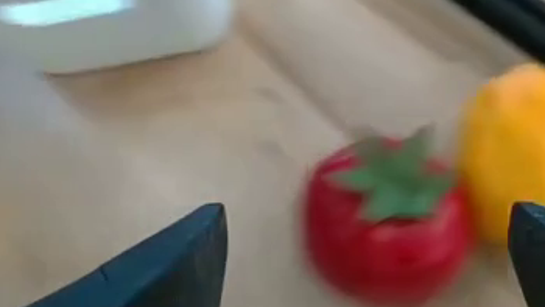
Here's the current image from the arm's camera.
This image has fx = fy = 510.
For the point at (36,2) versus the point at (214,22), closer to the camera is the point at (36,2).
The distance from the camera to the point at (337,243) comes out to 0.178 meters.
Comparing the point at (178,236) with the point at (461,22), the object at greater depth is the point at (461,22).
The point at (259,167) has a depth from the camera of 0.257 meters.
From the viewpoint of this photo, the point at (263,192) is 0.252 meters away.
distance from the point at (263,192) to the point at (337,243) is roughly 0.079 meters
